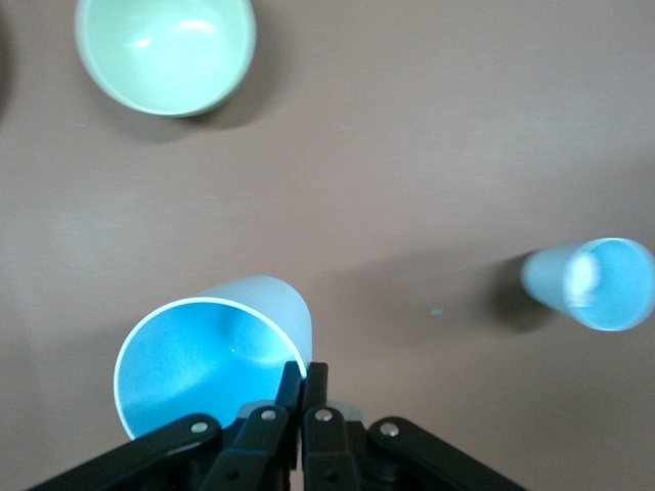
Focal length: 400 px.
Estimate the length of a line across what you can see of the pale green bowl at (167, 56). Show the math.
Actual span ≈ 13.5 cm
Opposite edges: (81, 58), (252, 58)
Span in pixels = 252 − 81 = 171 px
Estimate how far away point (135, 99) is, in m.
0.327
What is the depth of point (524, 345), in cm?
40.3
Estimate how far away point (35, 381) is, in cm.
37.1
